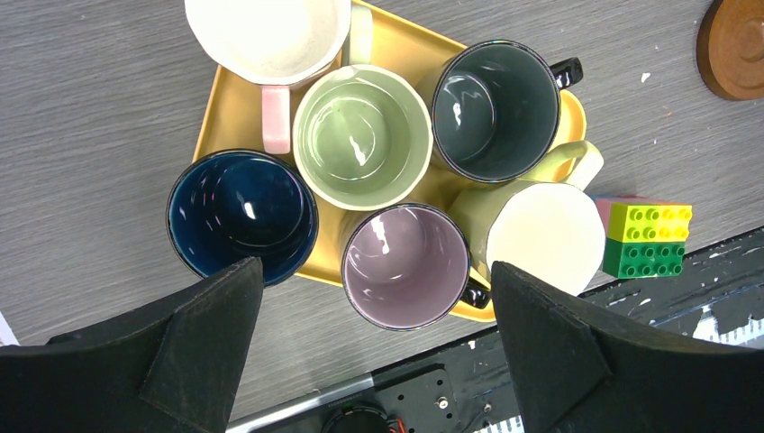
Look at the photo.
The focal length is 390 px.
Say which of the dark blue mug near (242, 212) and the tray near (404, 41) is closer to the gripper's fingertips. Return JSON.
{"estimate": "dark blue mug"}

